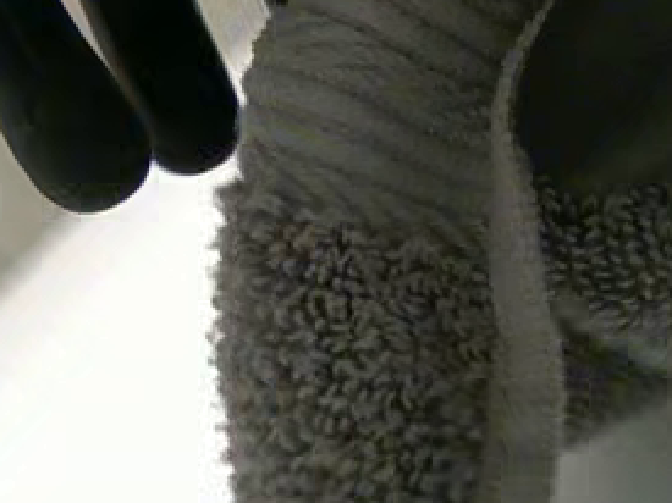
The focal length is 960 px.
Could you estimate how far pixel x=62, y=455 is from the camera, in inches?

17.1 inches

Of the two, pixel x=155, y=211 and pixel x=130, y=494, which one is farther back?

pixel x=155, y=211

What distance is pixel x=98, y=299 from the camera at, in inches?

21.1 inches

